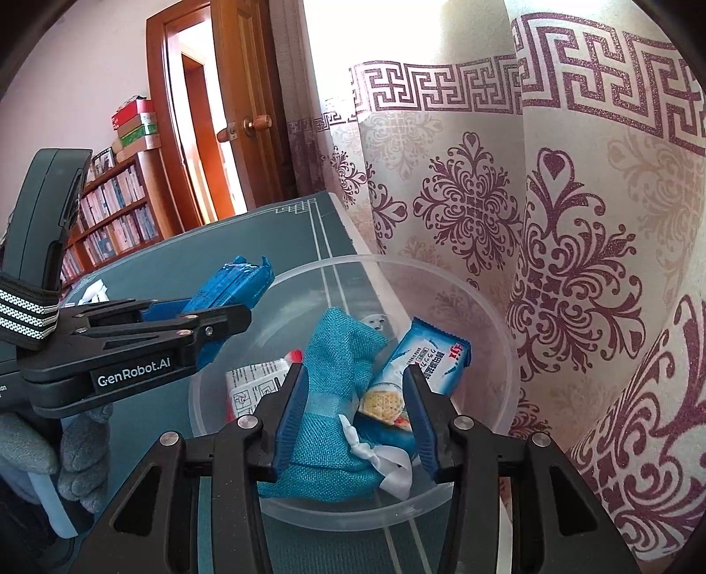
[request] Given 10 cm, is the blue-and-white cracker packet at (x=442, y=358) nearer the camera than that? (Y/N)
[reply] N
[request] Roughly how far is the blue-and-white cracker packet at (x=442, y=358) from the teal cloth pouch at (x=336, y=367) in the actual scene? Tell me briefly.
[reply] Roughly 7.6 cm.
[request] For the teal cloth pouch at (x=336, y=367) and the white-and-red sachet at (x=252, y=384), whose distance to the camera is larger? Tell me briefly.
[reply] The white-and-red sachet lies farther out.
